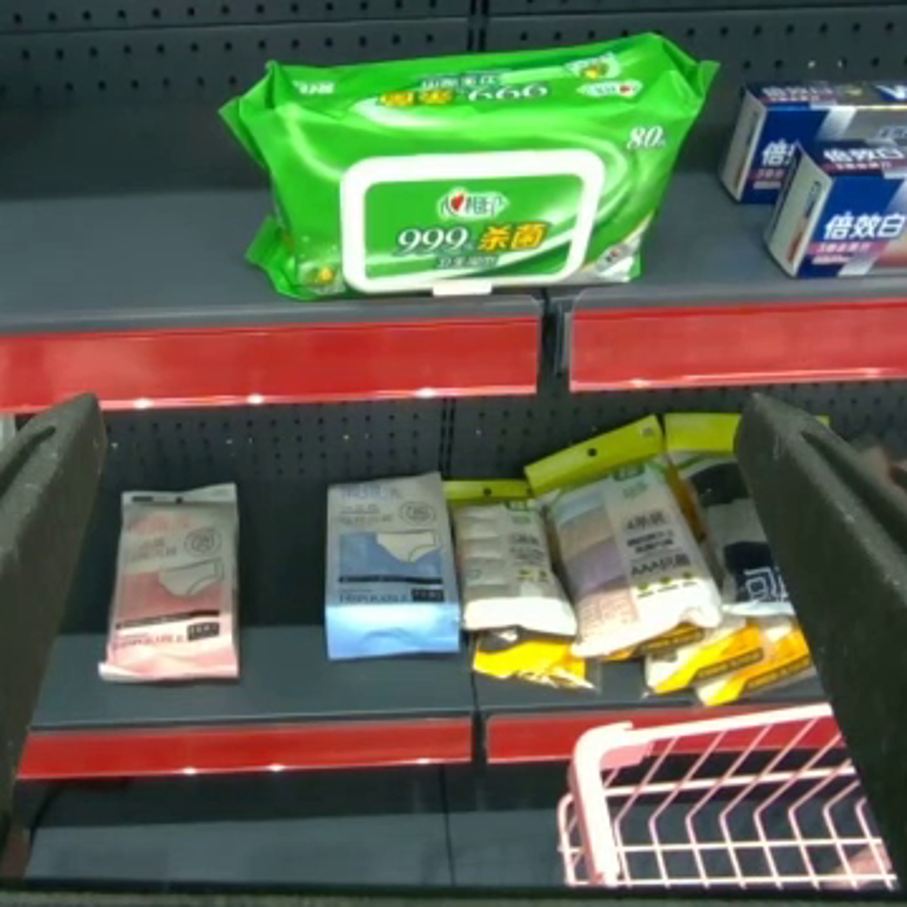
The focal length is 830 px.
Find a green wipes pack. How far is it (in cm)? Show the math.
Location: (469, 167)
Edges: (273, 186), (675, 155)
Size in pixels = √((675 - 273)² + (186 - 155)²) = 403 px
Physical size ≈ 16.9 cm
Depth = focal length · physical size / size in pixels = 830 · 16.9 / 403 = 34.8 cm
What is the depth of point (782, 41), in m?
0.590
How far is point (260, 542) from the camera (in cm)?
81.6
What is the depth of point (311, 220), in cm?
35.9
